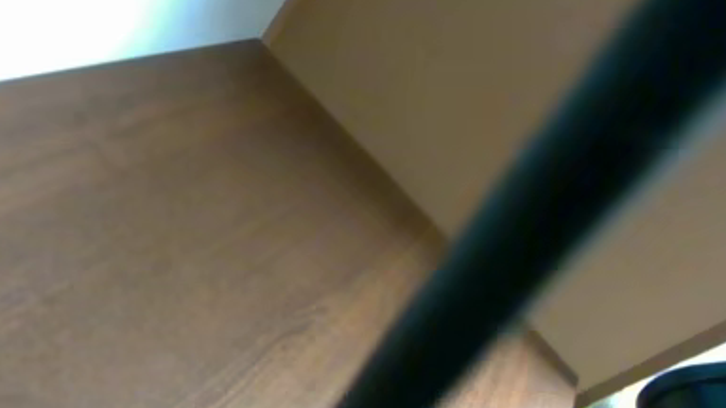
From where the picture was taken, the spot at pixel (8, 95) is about 25.3 inches away.
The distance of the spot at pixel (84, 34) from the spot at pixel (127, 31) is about 2.9 inches.
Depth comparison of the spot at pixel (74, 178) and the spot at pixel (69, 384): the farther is the spot at pixel (74, 178).
